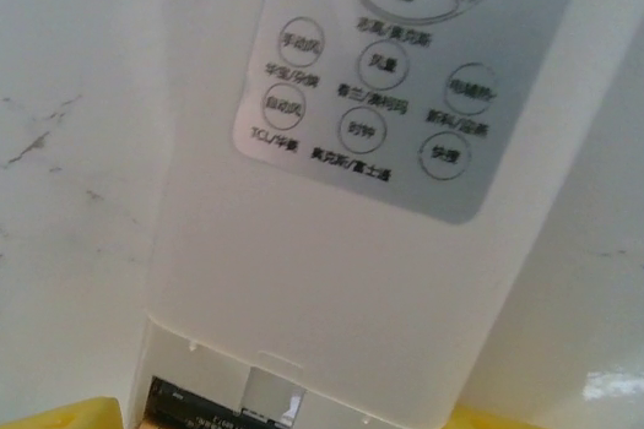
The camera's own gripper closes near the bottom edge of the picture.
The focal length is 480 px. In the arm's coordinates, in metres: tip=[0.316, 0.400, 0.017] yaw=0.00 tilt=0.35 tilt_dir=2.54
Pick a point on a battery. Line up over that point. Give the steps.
Battery: pixel (205, 418)
Going straight down, the gripper lands at: (272, 424)
Offset right in the picture ≈ -0.009 m
Offset up in the picture ≈ 0.006 m
Picture right, in the arm's axes = (cos(yaw), sin(yaw)) = (cos(0.00), sin(0.00)) = (1.000, 0.000)
Picture up, in the arm's axes = (-sin(yaw), cos(yaw)) = (0.000, 1.000)
Move = offset right × picture right + offset up × picture up = -0.009 × (1.000, 0.000) + 0.006 × (0.000, 1.000) = (-0.009, 0.006) m
New position = tip + move = (0.316, 0.400) + (-0.009, 0.006) = (0.307, 0.406) m
Length of the move = √((-0.009)² + 0.006²) = 0.011 m
Lined up before the move (within 0.02 m)? 0.011 < 0.02, so yes
